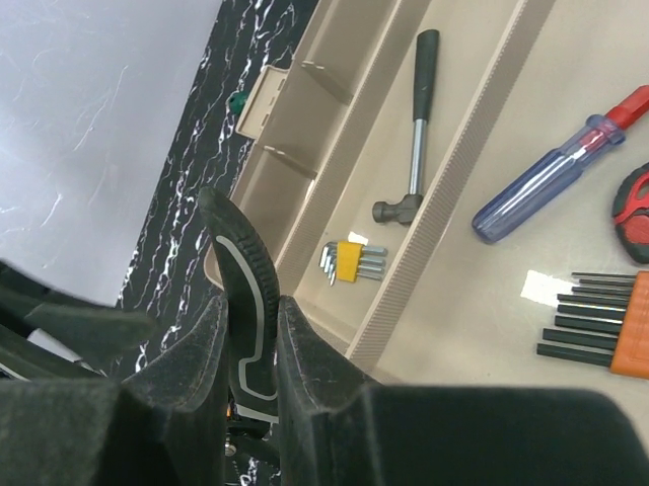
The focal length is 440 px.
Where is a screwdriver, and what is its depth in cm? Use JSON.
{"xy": [556, 171], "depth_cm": 22.9}
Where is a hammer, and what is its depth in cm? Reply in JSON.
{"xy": [401, 212], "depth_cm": 34.6}
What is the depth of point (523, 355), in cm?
23.5
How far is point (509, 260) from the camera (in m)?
0.247
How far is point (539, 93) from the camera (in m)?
0.251
